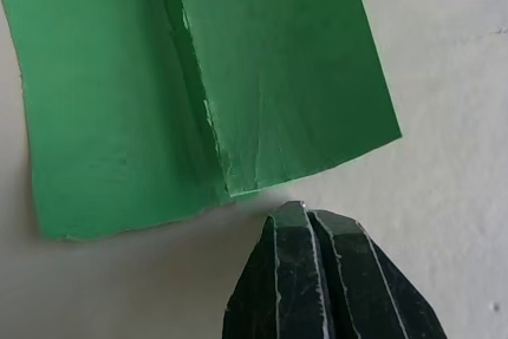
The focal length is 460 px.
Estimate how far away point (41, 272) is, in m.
0.094
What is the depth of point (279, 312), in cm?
6.3
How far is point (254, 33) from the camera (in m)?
0.111
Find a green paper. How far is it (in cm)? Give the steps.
Position in the image: (195, 44)
Opposite edges: (23, 72), (361, 3)
Apparent size = √((361 - 23)² + (72 - 3)²) = 345 px
True size ≈ 8.3 cm
Depth = focal length · true size / apparent size = 460 · 8.3 / 345 = 11.1 cm
